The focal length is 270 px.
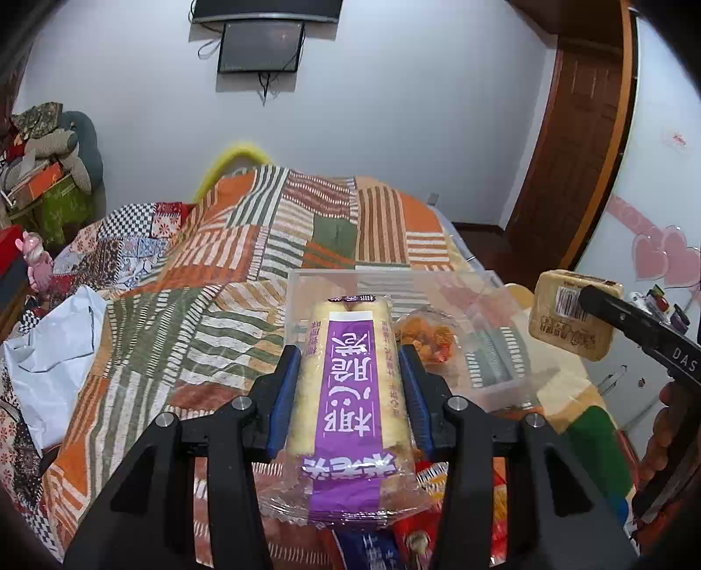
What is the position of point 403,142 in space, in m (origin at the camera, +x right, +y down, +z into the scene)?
(0.324, -0.873, 1.484)

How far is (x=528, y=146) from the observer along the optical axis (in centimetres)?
168.3

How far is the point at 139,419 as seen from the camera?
18.3 centimetres

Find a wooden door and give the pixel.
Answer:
[583, 131]

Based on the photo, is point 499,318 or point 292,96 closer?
point 499,318

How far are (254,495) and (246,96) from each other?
1508 millimetres

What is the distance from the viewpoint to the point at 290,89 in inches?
43.26

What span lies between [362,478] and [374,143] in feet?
5.395

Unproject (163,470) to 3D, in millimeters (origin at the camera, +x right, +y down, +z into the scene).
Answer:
(-48, 47, 43)

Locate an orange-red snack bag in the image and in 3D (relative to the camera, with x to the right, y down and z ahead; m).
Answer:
[428, 339], at (0.077, 0.056, 0.259)

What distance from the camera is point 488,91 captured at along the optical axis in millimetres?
1334

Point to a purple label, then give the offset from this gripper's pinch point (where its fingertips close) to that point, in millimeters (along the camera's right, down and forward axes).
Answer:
[348,390], offset (-1, 4, -37)

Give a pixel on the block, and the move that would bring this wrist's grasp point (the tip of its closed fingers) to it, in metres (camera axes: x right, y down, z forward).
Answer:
(569, 319), offset (0.157, -0.009, 0.015)

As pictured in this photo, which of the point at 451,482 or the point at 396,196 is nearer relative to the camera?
the point at 451,482

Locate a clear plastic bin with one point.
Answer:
[490, 377]

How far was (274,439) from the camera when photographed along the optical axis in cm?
6.8

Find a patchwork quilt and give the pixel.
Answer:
[210,280]

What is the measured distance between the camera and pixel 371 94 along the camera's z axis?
1.231 m

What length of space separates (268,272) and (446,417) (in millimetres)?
424

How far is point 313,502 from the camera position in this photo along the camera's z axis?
0.218ft

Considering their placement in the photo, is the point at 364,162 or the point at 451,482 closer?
the point at 451,482

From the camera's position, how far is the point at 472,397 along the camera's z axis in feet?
0.601

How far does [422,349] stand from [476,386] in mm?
87
